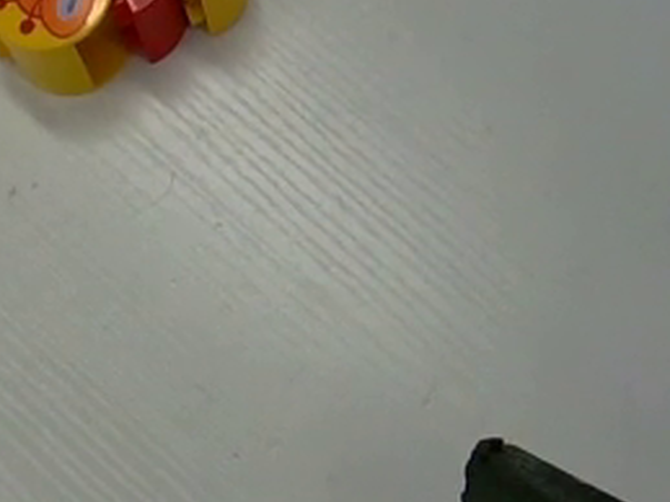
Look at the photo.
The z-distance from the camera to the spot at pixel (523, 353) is 29.1 centimetres.
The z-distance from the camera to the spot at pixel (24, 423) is 28.3 centimetres.
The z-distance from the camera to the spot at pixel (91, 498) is 27.7 centimetres.
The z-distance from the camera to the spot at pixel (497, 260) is 29.8 centimetres.
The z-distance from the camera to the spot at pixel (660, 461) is 28.3 centimetres.
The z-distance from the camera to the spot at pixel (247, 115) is 31.0 centimetres.
